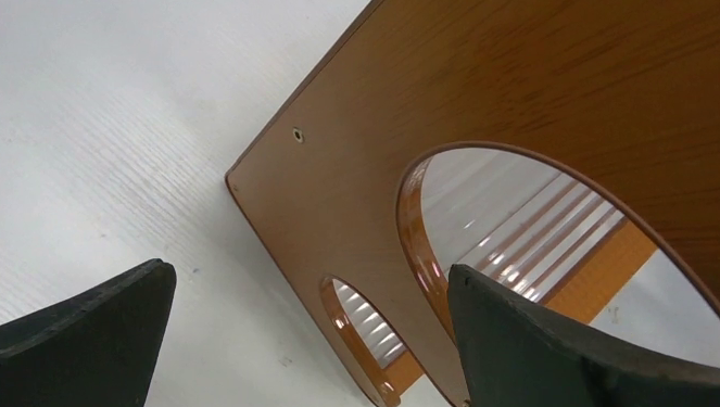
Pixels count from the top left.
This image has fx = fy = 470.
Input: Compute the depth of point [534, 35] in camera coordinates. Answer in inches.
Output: 3.6 inches
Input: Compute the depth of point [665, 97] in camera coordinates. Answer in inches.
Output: 3.2 inches
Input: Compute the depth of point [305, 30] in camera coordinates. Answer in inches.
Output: 13.8 inches
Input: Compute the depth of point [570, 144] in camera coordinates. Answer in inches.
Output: 3.8 inches
